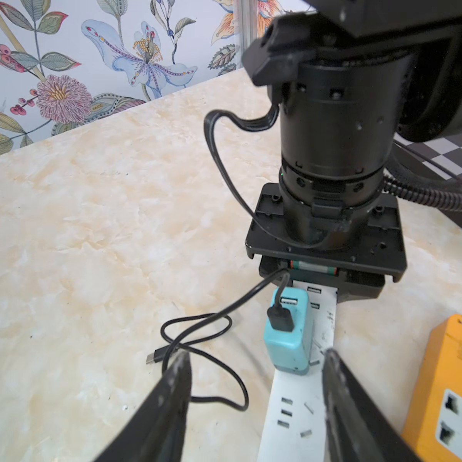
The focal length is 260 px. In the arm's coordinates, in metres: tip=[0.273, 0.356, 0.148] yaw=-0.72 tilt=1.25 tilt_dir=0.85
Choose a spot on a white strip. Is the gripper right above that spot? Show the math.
White strip: pixel (294, 435)
Where the gripper would land: (259, 432)
Error right in the picture ≈ 0.023 m
Error up in the picture ≈ -0.005 m
Picture right, in the arm's axes = (cos(yaw), sin(yaw)) = (cos(-0.72), sin(-0.72)) = (0.752, -0.659)
Picture up, in the arm's axes = (-sin(yaw), cos(yaw)) = (0.659, 0.752)
Move = error right × picture right + error up × picture up = 0.023 × (0.752, -0.659) + (-0.005) × (0.659, 0.752) = (0.014, -0.019) m
Goal = tip + move = (0.273, 0.356) + (0.014, -0.019) = (0.287, 0.337) m
Length of the move = √(0.014² + (-0.019)²) = 0.024 m
Lined up (within 0.02 m)? 0.024 ≥ 0.02, so no
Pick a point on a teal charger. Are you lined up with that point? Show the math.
Teal charger: pixel (289, 345)
Where the gripper would land: (259, 432)
Error right in the picture ≈ 0.020 m
Error up in the picture ≈ 0.033 m
Picture right, in the arm's axes = (cos(yaw), sin(yaw)) = (cos(-0.72), sin(-0.72)) = (0.752, -0.659)
Picture up, in the arm's axes = (-sin(yaw), cos(yaw)) = (0.659, 0.752)
Move = error right × picture right + error up × picture up = 0.020 × (0.752, -0.659) + 0.033 × (0.659, 0.752) = (0.037, 0.012) m
Goal = tip + move = (0.273, 0.356) + (0.037, 0.012) = (0.310, 0.368) m
Length of the move = √(0.037² + 0.012²) = 0.039 m
Lined up (within 0.02 m)? 0.039 ≥ 0.02, so no
